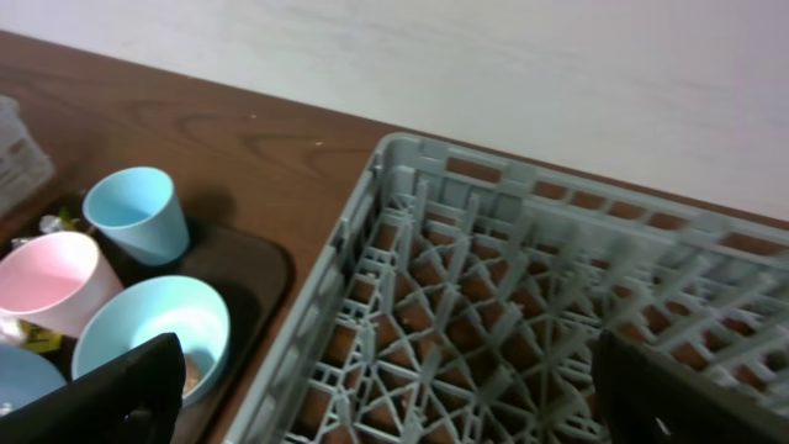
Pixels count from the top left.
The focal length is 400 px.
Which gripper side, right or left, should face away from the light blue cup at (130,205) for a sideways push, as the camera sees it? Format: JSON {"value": "right"}
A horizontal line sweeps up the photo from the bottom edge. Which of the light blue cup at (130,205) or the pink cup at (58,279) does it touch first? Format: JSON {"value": "the pink cup"}
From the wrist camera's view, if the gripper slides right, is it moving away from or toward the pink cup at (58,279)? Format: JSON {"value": "away from"}
